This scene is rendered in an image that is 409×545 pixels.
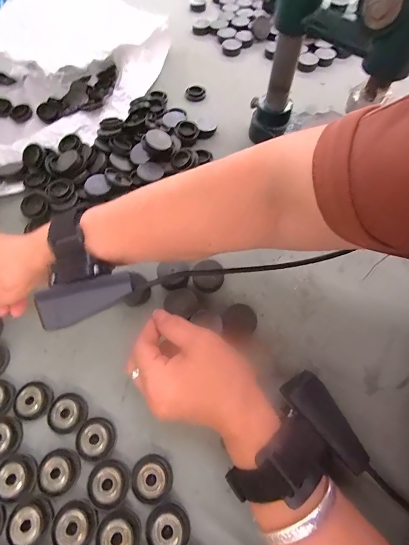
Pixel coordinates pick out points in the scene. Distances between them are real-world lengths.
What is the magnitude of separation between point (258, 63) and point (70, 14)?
32.2 cm

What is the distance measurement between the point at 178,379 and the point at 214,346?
0.04 meters

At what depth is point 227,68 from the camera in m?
0.52

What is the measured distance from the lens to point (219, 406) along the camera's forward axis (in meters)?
0.20

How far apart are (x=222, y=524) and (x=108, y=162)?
1.262 feet

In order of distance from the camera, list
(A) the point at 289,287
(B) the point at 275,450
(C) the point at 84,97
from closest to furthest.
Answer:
(B) the point at 275,450 < (A) the point at 289,287 < (C) the point at 84,97

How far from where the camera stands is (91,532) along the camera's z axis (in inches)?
8.11

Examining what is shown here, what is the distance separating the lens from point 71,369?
265mm

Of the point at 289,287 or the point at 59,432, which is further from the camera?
the point at 289,287

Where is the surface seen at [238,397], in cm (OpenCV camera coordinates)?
(2.3, 8.8, 20.3)

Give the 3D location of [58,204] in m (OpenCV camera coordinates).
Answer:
(-0.170, -0.079, 0.329)

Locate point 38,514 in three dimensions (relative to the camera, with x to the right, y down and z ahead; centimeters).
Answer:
(-12.5, 18.2, 20.9)

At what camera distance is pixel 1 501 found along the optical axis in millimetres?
212

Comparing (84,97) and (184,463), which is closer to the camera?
(184,463)

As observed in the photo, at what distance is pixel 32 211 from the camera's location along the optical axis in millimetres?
333

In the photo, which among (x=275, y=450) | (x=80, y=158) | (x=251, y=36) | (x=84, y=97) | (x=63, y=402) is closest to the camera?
(x=275, y=450)

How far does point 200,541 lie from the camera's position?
210 millimetres

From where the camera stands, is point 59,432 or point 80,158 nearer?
point 59,432

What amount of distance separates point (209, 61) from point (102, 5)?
0.634ft

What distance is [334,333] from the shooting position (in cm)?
28.7

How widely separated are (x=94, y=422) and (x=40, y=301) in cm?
11.6

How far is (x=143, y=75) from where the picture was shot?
1.501 feet

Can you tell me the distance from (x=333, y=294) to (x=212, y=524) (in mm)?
225
